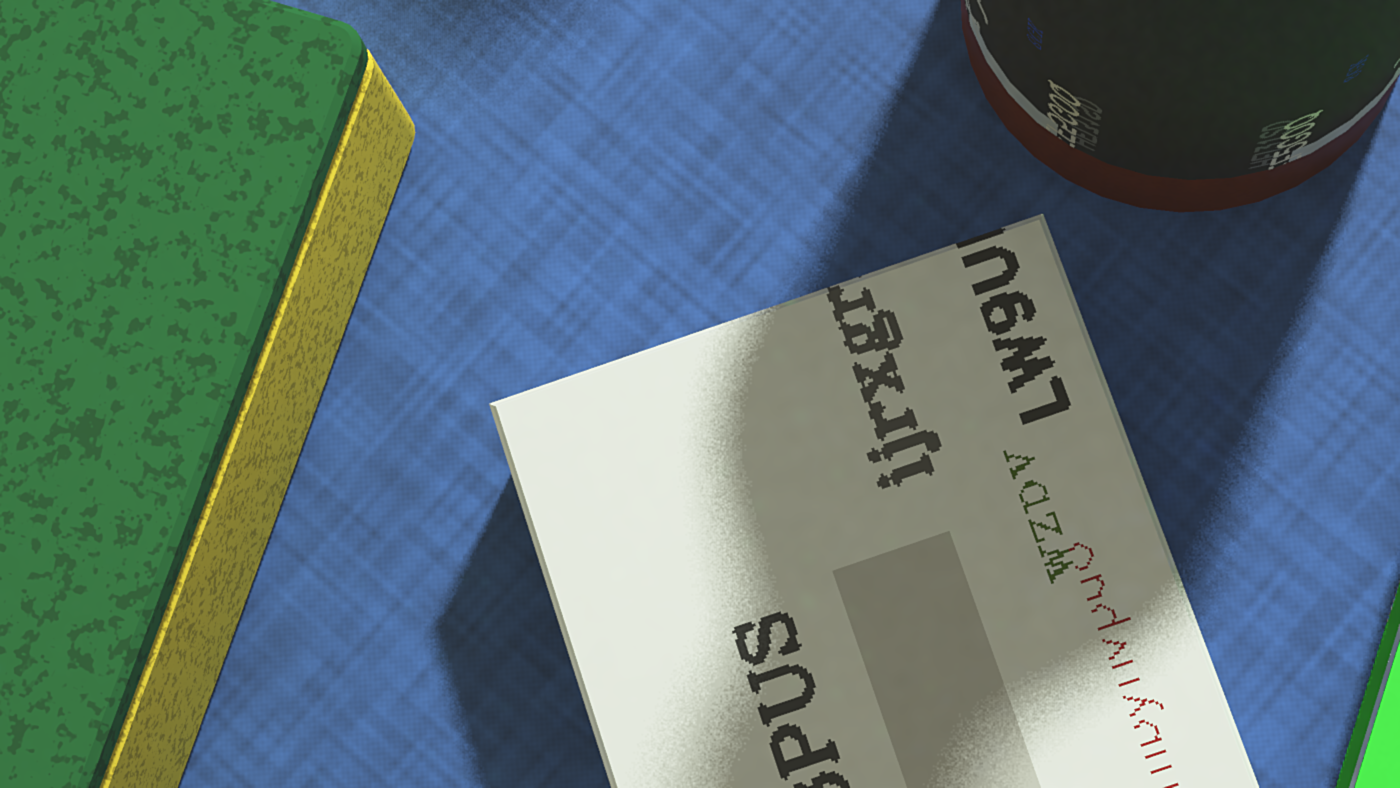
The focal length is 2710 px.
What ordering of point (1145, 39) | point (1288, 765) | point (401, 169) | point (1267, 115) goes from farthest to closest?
point (401, 169) > point (1288, 765) > point (1267, 115) > point (1145, 39)

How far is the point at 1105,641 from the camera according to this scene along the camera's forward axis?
0.317 m

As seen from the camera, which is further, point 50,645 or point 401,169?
point 401,169

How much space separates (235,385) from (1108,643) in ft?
0.356

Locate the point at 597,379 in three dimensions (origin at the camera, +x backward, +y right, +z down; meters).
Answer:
(-0.330, -0.012, -0.002)

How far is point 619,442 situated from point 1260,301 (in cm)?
8.9

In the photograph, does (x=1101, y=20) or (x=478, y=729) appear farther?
(x=478, y=729)

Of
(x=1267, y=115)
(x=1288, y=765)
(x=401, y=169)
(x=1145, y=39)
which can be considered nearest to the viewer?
(x=1145, y=39)

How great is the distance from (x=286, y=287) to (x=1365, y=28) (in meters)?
0.132

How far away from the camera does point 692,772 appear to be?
31.9 centimetres

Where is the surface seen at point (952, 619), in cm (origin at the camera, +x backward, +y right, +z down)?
(-32.0, 3.0, 2.7)

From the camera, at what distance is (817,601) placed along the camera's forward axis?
32.2 centimetres

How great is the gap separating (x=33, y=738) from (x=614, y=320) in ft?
0.308

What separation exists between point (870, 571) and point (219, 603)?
0.085 m

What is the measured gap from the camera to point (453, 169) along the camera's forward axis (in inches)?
14.47

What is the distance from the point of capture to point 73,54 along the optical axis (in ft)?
1.103

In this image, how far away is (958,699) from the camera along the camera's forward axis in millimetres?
318

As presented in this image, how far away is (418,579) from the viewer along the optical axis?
0.356 meters

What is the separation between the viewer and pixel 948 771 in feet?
1.036

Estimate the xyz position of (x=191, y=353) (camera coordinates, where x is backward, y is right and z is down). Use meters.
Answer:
(-0.326, -0.061, -0.005)

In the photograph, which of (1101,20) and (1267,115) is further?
(1267,115)

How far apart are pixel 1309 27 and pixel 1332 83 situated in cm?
2.5

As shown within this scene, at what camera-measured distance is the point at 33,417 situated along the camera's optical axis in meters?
0.326
